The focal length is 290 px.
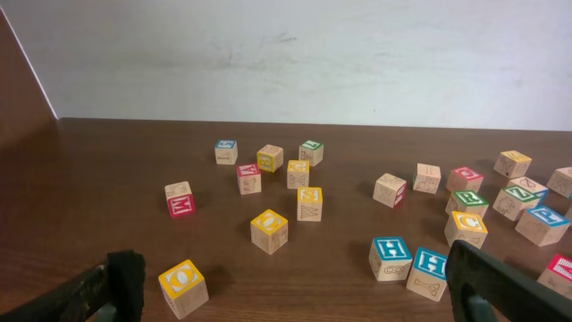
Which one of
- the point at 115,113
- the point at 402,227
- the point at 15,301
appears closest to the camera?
the point at 15,301

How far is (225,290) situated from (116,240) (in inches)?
5.98

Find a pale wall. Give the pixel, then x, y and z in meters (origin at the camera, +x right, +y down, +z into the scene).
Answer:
[269,54], at (-0.033, -0.208, 0.562)

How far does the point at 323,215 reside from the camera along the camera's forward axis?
1.227ft

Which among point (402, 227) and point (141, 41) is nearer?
point (402, 227)

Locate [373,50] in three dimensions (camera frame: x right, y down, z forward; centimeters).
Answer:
(16.4, -21.0, 54.7)

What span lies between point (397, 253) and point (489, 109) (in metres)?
0.482

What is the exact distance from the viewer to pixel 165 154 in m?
0.513

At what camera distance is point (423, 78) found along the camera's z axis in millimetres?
568

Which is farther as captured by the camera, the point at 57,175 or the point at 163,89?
the point at 163,89

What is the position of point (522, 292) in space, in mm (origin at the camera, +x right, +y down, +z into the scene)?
(50, 28, 60)

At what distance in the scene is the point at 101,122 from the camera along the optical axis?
0.635 metres

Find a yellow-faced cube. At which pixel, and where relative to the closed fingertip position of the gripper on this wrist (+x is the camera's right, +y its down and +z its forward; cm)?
(310, 196), offset (3.1, 0.9, 26.2)

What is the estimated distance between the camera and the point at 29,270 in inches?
11.63

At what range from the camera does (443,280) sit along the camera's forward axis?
0.291 feet

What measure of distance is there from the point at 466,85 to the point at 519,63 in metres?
0.096

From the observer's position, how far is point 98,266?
7.5cm

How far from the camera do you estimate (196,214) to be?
375 millimetres

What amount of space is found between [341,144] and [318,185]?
14.5cm
